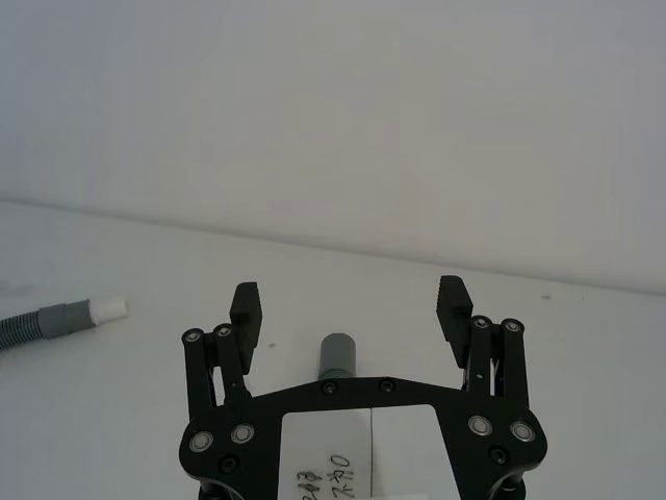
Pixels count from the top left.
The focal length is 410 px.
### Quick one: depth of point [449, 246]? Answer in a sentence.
In camera coordinates, point [449, 246] has a depth of 45.4 cm.

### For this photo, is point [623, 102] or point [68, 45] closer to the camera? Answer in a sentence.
Between point [623, 102] and point [68, 45], the one that comes first in depth is point [623, 102].

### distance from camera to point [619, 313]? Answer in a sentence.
Along the camera's viewing axis, point [619, 313] is 40.7 cm out.

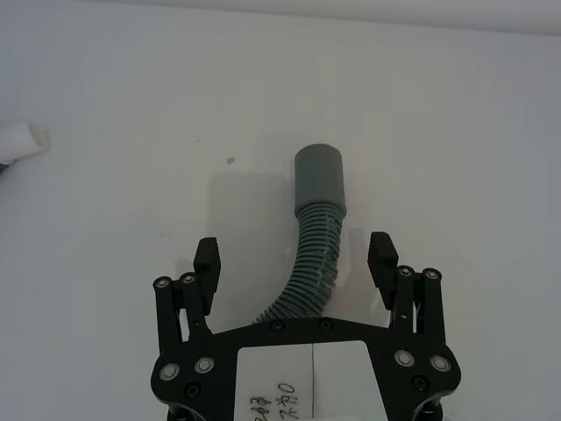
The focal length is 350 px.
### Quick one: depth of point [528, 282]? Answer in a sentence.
In camera coordinates, point [528, 282] has a depth of 17.6 cm.

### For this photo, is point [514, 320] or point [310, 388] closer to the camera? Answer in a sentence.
Between point [514, 320] and point [310, 388], the one that comes first in depth is point [310, 388].

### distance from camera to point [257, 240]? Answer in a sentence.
Along the camera's viewing axis, point [257, 240] is 20.0 cm out.

